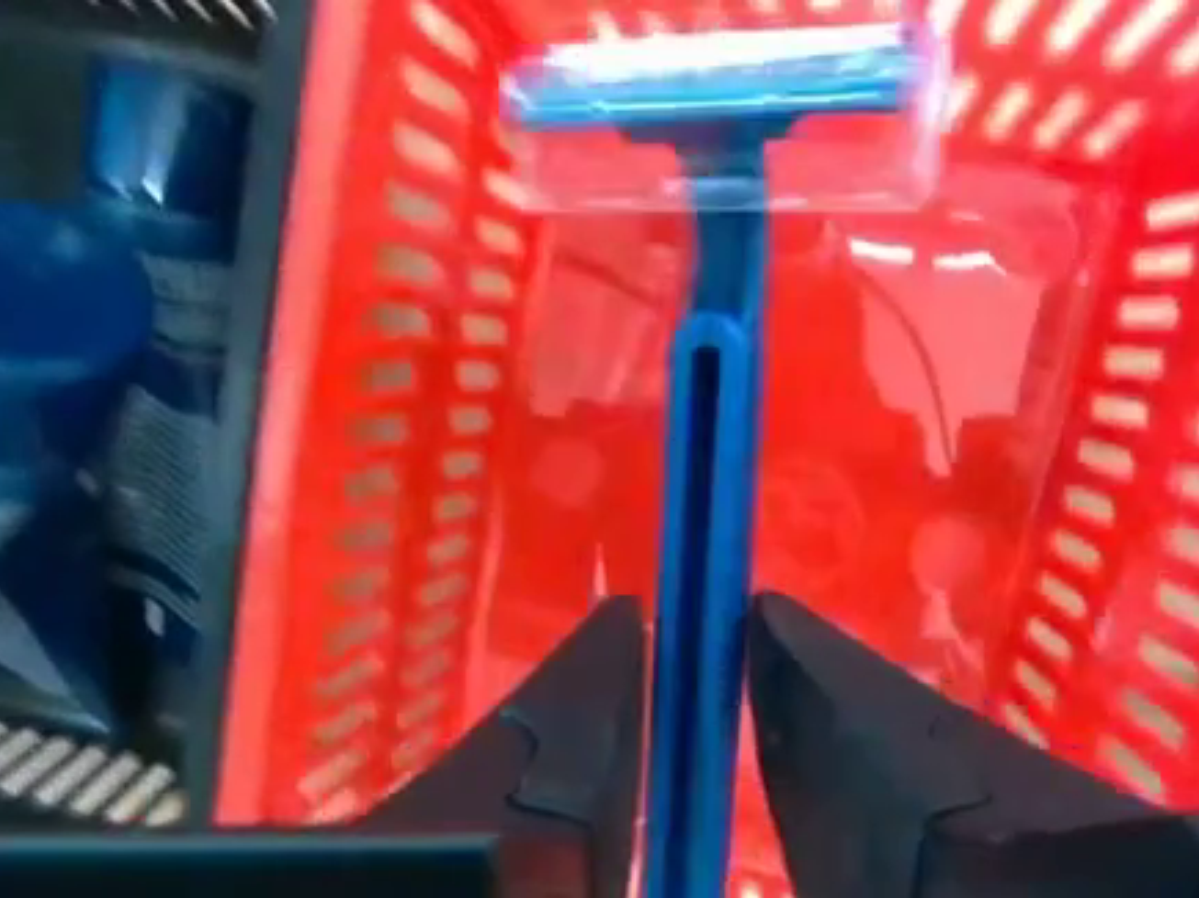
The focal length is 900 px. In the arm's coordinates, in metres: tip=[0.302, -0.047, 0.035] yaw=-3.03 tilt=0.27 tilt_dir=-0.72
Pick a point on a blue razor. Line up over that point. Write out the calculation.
Blue razor: pixel (698, 414)
Going straight down, the gripper lands at: (714, 645)
Error right in the image ≈ -0.002 m
Error up in the image ≈ 0.028 m
Image right, in the arm's axes = (cos(yaw), sin(yaw)) = (cos(-3.03), sin(-3.03)) = (-0.994, -0.111)
Image up, in the arm's axes = (-sin(yaw), cos(yaw)) = (0.111, -0.994)
Move = error right × image right + error up × image up = -0.002 × (-0.994, -0.111) + 0.028 × (0.111, -0.994) = (0.005, -0.028) m
Goal = tip + move = (0.302, -0.047) + (0.005, -0.028) = (0.307, -0.075) m
Length of the move = √(0.005² + (-0.028)²) = 0.028 m
Lined up already (within 0.02 m)? 0.028 ≥ 0.02, so no
